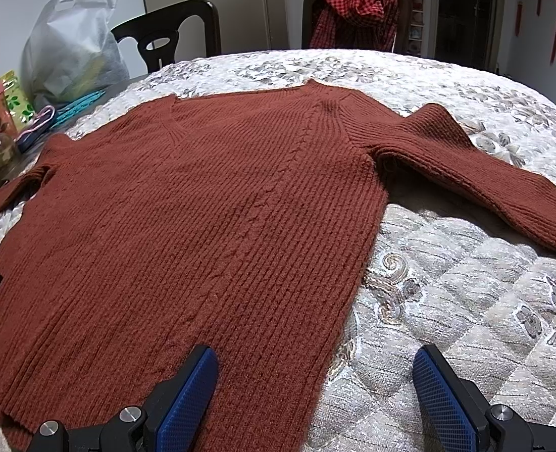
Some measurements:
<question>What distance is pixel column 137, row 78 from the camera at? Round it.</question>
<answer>The depth is 69 centimeters.</answer>
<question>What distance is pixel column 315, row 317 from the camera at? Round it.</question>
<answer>The depth is 12 centimeters.</answer>
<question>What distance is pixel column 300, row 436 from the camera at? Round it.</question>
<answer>The depth is 9 centimeters.</answer>
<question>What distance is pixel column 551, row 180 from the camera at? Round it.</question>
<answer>The depth is 19 centimeters.</answer>
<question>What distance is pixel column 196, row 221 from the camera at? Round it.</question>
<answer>The depth is 18 centimeters.</answer>
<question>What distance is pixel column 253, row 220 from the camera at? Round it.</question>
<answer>The depth is 17 centimeters.</answer>
